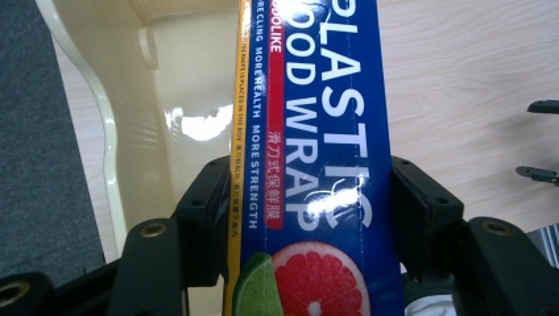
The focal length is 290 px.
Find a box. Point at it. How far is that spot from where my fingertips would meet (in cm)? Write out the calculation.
Where the fingertips would meet: pixel (304, 177), depth ≈ 11.4 cm
Box: pixel (315, 266), depth ≈ 8.2 cm
Ahead = object depth - fingertip depth = 8.2 - 11.4 = -3.2 cm
Right of the fingertips ≈ 0.1 cm
Down from the fingertips ≈ 2.4 cm
Straight-line distance = √(ahead² + right² + down²) = √((-3.2)² + 0.1² + 2.4²) = 4.0 cm
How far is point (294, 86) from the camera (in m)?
0.10
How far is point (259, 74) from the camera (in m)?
0.10
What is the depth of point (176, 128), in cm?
37.7
